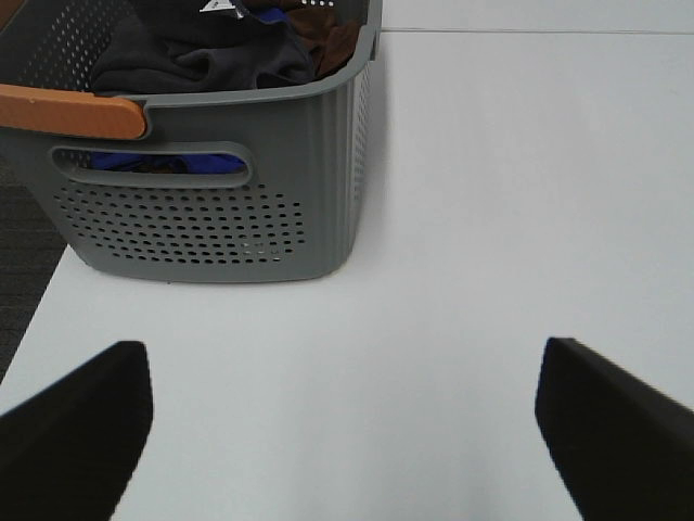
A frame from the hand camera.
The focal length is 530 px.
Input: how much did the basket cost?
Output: can't tell from the photo
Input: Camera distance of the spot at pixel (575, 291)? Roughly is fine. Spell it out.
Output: Four hundred thirty-two millimetres.
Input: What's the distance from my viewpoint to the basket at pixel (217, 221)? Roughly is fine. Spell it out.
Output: Three hundred seventy millimetres.
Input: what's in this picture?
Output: a grey plastic basket with an orange handle, holding dark, brown and blue fabric, sits on a white surface with two black gripper fingers in the foreground.
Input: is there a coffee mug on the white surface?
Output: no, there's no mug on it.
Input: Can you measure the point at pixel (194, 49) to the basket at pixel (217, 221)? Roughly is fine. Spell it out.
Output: One hundred fifty-six millimetres.
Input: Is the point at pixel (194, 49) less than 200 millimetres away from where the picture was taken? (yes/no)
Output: No.
